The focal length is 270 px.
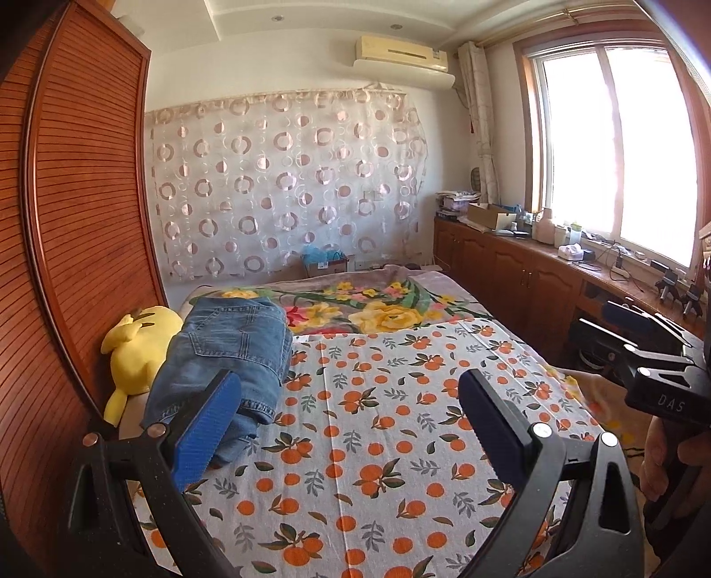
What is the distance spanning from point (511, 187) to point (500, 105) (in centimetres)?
71.3

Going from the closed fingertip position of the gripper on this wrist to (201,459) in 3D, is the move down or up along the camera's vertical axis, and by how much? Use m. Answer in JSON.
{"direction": "down", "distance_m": 0.019}

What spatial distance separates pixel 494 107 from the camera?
1597 millimetres

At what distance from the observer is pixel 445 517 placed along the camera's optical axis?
0.684 ft

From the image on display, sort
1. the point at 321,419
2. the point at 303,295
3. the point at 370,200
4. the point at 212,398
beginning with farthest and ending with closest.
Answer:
the point at 370,200, the point at 303,295, the point at 321,419, the point at 212,398

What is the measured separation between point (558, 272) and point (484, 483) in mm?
1386

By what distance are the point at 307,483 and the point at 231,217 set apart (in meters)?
1.958

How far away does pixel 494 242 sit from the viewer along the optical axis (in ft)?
5.294

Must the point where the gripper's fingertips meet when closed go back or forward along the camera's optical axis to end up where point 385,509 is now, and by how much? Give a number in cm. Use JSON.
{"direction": "forward", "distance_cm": 9.7}

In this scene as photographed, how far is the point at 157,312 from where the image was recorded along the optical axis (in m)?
0.779

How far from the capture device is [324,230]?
2.078 m

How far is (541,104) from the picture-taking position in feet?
4.123

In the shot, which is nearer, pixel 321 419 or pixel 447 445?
pixel 447 445

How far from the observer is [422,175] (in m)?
2.058

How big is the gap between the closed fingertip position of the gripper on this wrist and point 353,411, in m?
0.264

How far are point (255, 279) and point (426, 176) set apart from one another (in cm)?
163.3

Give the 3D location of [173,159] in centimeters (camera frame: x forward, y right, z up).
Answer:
(152.1, -128.8, 103.5)

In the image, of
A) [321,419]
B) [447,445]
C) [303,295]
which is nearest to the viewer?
[447,445]

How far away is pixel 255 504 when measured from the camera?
228 millimetres

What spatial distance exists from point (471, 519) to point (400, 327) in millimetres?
838

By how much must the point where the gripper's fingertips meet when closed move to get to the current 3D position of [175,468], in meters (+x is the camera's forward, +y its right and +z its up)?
(-0.074, -0.050, -0.014)

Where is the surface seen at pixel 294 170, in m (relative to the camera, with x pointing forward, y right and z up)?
(1.831, -0.399, 0.951)

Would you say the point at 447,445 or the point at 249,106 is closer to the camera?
the point at 447,445

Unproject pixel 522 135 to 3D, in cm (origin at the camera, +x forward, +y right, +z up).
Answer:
(146.4, 129.3, 122.6)

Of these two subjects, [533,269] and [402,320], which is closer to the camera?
[402,320]

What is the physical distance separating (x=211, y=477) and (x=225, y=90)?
89.08 inches

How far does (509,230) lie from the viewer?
1.635 meters
